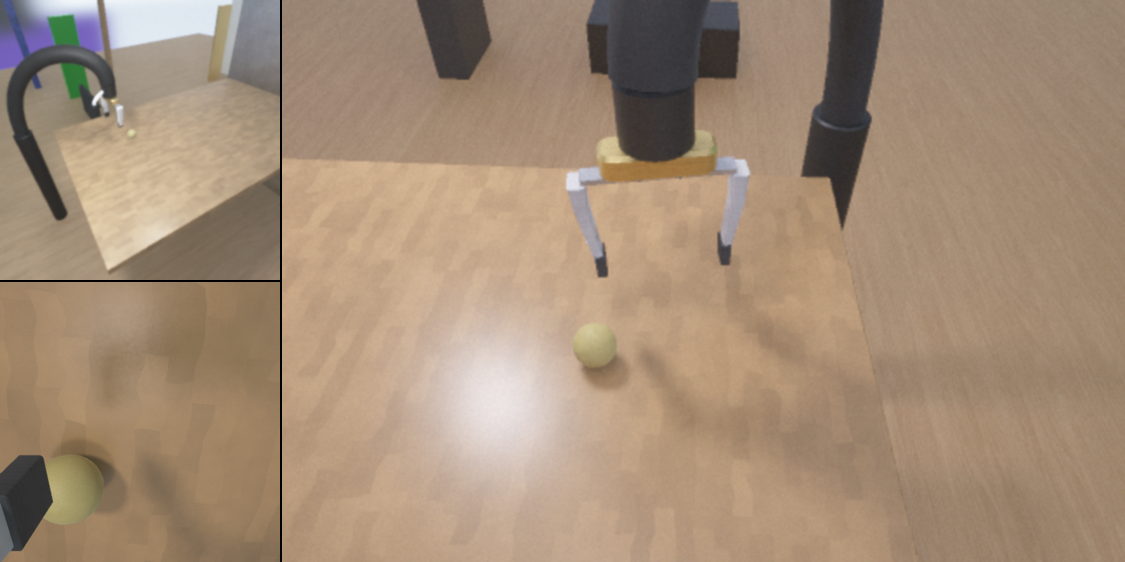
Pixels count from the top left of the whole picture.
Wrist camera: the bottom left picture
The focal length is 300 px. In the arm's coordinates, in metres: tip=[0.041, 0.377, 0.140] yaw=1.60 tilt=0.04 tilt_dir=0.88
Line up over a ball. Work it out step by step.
Ball: pixel (73, 489)
Spot straight below the gripper: (183, 405)
Gap right in the picture ≈ -0.063 m
Gap up in the picture ≈ -0.035 m
Picture right, in the arm's axes = (cos(yaw), sin(yaw)) = (cos(1.60), sin(1.60)) = (-0.029, 1.000)
Picture up, in the arm's axes = (-sin(yaw), cos(yaw)) = (-1.000, -0.029)
Move = gap right * picture right + gap up * picture up = -0.063 * (-0.029, 1.000) + (-0.035) * (-1.000, -0.029) = (0.037, -0.062) m
Goal = tip + move = (0.041, 0.377) + (0.037, -0.062) = (0.078, 0.315) m
Distance to move = sqrt(0.037^2 + (-0.062)^2) = 0.072 m
Lined up before the move (within 0.02 m)? 0.072 >= 0.02, so no
